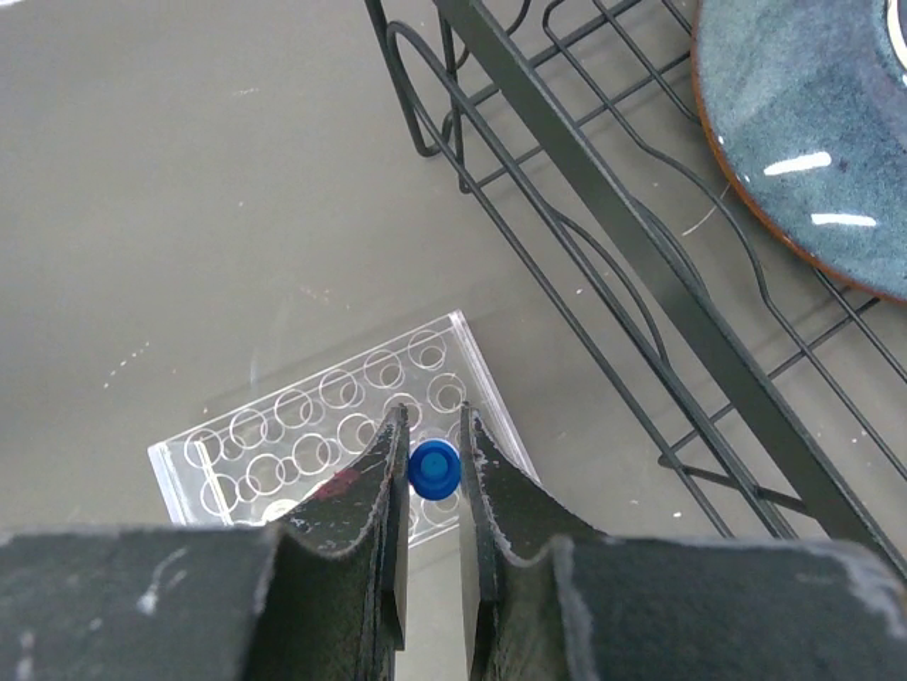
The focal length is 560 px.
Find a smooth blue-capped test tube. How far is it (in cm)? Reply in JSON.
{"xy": [432, 461], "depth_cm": 12.6}
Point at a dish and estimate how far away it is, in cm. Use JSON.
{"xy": [798, 78], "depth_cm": 20.9}
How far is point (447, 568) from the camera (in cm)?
23.4
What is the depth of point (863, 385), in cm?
23.8
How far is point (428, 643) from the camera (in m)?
0.23
